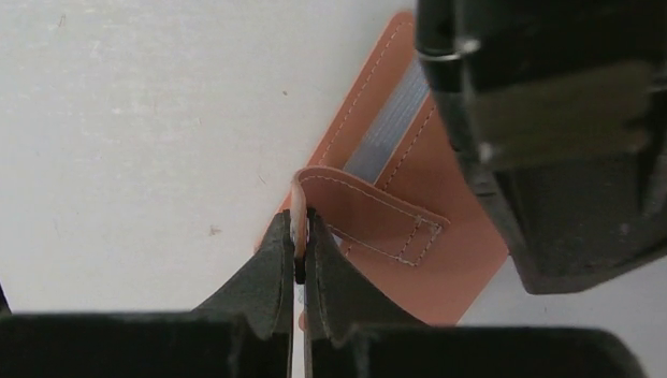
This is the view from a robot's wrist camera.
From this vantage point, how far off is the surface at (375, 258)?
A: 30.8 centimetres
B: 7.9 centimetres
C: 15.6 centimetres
C
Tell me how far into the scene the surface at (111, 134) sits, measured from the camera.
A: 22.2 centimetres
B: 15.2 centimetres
B
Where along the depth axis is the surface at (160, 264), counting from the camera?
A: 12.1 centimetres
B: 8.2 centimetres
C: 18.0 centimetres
C
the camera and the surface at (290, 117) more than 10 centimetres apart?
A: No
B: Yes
B
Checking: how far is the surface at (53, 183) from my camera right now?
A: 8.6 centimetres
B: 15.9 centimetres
B
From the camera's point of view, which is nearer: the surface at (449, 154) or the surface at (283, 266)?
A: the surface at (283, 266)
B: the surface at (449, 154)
A
